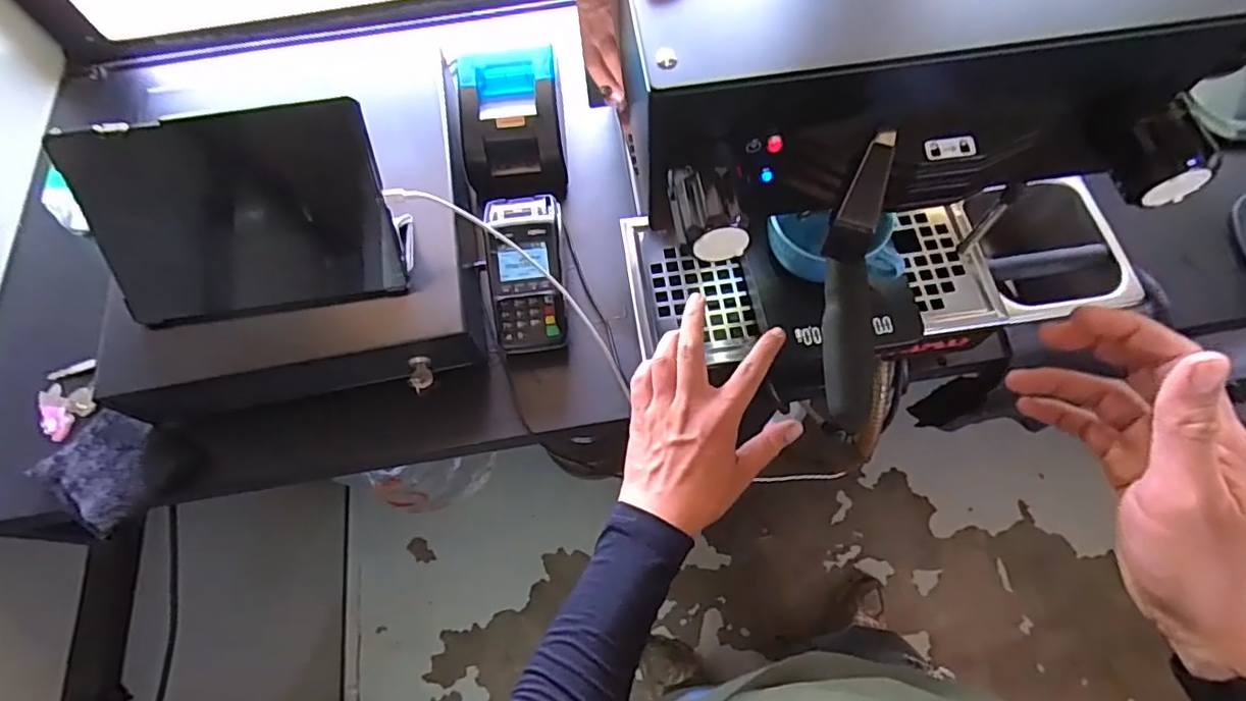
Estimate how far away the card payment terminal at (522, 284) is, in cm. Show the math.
Endpoints: (520, 197), (534, 352)
Real size ~ 16.0 cm
Size in the image = sqrt((534 - 520)**2 + (352 - 197)**2) = 156 px
Focal length ~ 610 px
Depth = focal length * real size / size in the image = 610 * 16.0 / 156 = 62.6 cm
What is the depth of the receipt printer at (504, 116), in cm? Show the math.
Endpoints: (504, 50), (518, 197)
Real size ~ 17.0 cm
Size in the image = sqrt((518 - 504)**2 + (197 - 50)**2) = 148 px
Depth = focal length * real size / size in the image = 610 * 17.0 / 148 = 70.1 cm
